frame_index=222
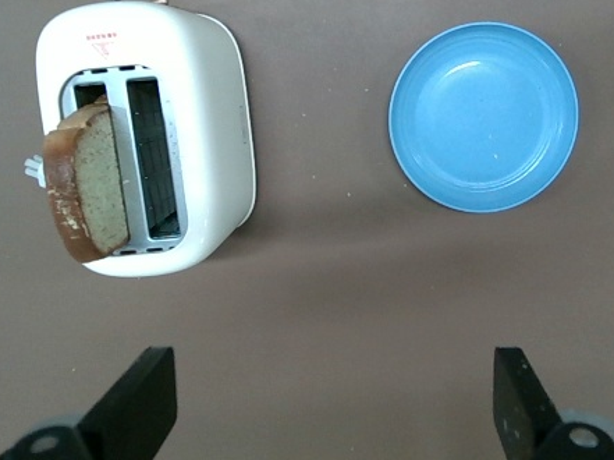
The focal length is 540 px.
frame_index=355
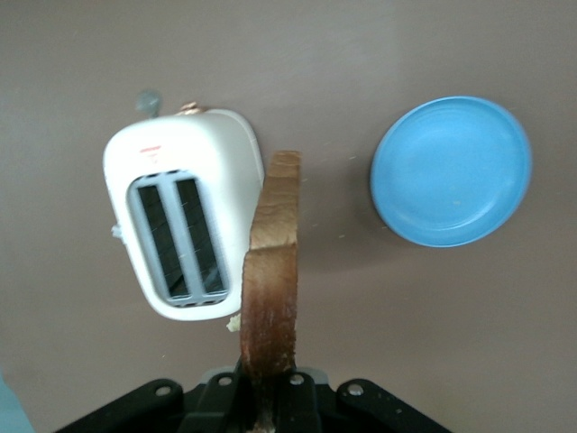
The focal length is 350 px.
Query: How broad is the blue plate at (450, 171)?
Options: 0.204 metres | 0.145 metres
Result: 0.204 metres
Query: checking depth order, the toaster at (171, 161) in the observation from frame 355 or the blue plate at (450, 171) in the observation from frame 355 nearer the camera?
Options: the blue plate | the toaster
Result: the toaster
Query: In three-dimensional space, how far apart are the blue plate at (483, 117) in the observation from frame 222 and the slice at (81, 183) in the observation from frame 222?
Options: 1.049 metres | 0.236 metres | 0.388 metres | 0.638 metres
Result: 0.388 metres
